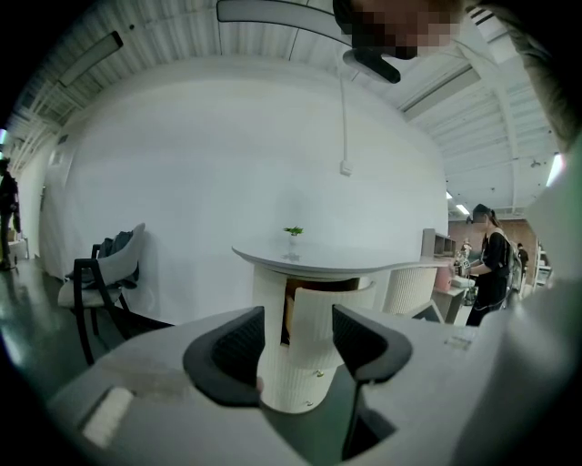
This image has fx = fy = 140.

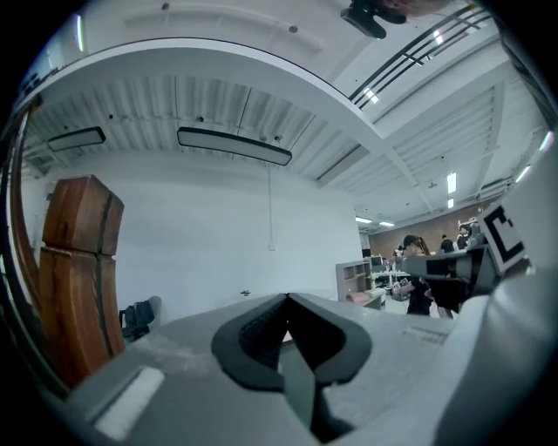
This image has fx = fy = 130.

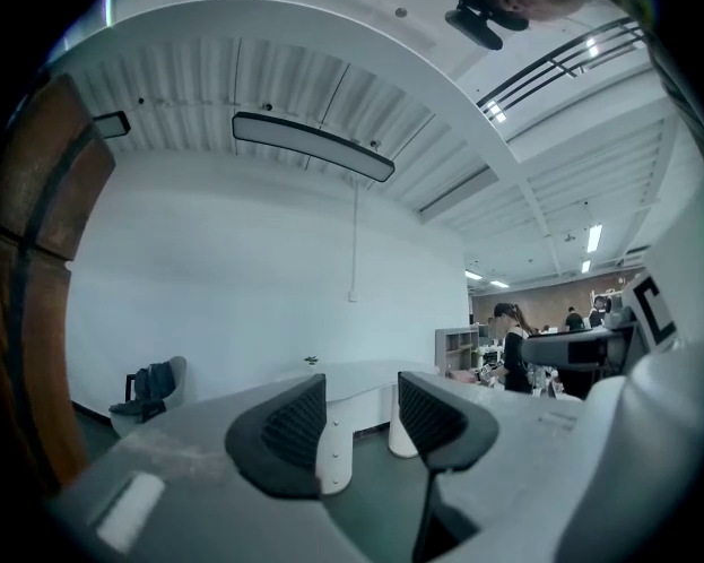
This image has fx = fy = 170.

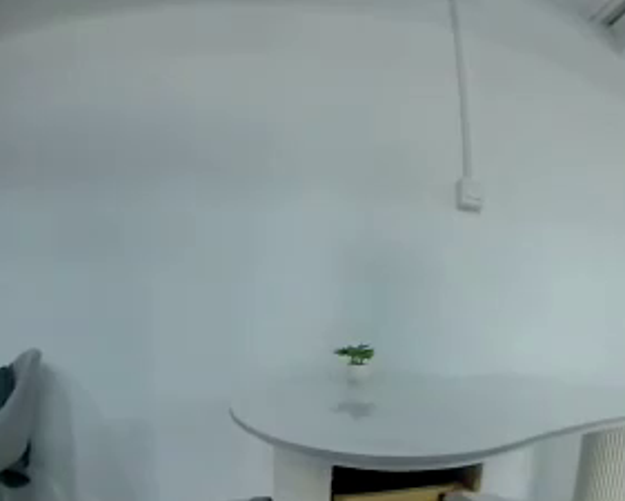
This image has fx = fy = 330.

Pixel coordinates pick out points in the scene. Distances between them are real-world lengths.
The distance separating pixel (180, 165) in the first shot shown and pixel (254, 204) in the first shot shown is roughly 56.6 centimetres.
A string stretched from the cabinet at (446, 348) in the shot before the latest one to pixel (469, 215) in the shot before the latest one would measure 187.0 centimetres.
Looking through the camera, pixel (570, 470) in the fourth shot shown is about 84.3 centimetres away.
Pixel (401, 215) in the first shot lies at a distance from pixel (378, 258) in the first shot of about 49.0 centimetres.
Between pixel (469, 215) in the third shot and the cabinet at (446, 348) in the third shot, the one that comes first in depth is the cabinet at (446, 348) in the third shot.
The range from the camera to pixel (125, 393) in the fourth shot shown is 85.4 centimetres.
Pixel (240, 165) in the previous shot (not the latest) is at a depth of 125.2 centimetres.
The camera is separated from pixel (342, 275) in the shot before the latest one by 149.2 centimetres.
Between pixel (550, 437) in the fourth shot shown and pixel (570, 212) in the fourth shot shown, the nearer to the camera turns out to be pixel (550, 437) in the fourth shot shown.
